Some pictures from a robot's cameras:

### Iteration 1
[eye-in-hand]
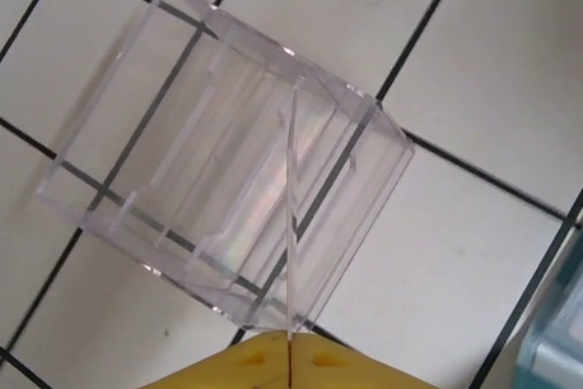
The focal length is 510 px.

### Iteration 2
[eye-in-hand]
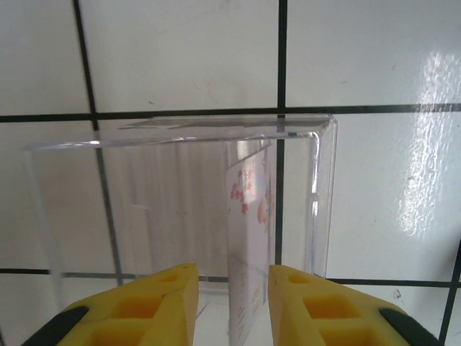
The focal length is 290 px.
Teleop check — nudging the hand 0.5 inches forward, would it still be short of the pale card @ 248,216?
yes
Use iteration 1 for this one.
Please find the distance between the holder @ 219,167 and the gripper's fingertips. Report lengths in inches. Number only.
6.5
